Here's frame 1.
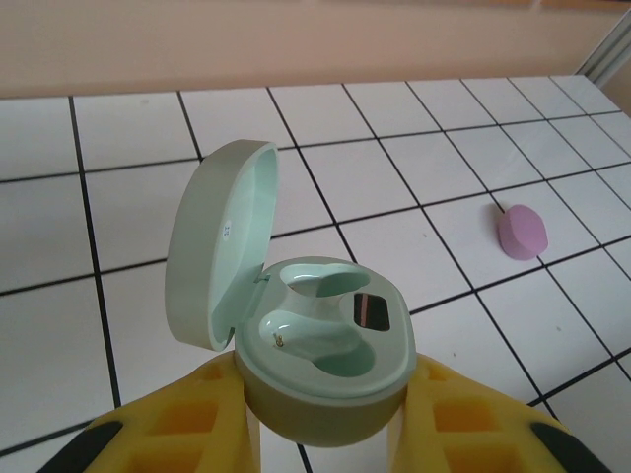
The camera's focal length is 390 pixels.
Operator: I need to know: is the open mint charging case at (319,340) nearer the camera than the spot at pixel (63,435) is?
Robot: Yes
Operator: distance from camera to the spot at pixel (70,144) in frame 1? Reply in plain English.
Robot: The spot at pixel (70,144) in frame 1 lies at roughly 33.9 centimeters from the camera.
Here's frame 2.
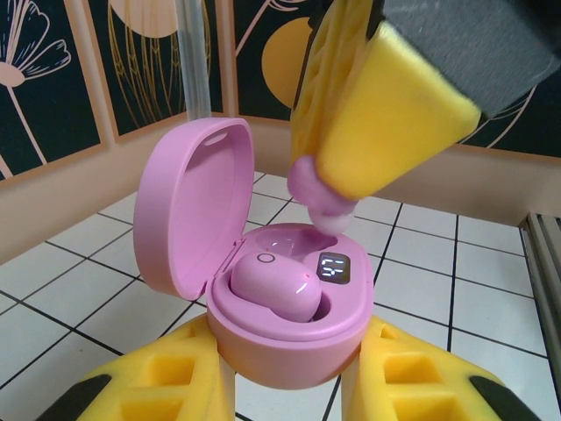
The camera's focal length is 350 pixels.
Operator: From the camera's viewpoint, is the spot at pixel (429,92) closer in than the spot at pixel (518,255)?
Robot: Yes
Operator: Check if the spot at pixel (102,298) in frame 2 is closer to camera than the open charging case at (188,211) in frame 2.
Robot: No
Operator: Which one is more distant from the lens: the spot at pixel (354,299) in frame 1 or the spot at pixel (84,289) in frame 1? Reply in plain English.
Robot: Between the spot at pixel (84,289) in frame 1 and the spot at pixel (354,299) in frame 1, the one that lies farther from the camera is the spot at pixel (84,289) in frame 1.
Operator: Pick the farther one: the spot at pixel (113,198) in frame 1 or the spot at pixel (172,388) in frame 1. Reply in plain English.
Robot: Between the spot at pixel (113,198) in frame 1 and the spot at pixel (172,388) in frame 1, the more distant from the lens is the spot at pixel (113,198) in frame 1.
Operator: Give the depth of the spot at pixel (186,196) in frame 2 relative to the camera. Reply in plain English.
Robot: The spot at pixel (186,196) in frame 2 has a depth from the camera of 8.7 centimeters.
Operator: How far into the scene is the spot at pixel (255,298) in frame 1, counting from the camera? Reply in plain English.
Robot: The spot at pixel (255,298) in frame 1 appears at a camera distance of 9.4 centimeters.
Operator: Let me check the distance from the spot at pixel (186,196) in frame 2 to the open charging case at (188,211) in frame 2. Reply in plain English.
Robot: Between the spot at pixel (186,196) in frame 2 and the open charging case at (188,211) in frame 2, the distance is 0.4 centimeters.
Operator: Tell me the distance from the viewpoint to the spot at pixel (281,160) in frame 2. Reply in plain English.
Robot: The camera sees the spot at pixel (281,160) in frame 2 at a depth of 82.3 centimeters.
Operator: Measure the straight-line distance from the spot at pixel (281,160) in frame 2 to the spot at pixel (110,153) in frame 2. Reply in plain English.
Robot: As the crow flies, the spot at pixel (281,160) in frame 2 to the spot at pixel (110,153) in frame 2 is 36.7 centimeters.
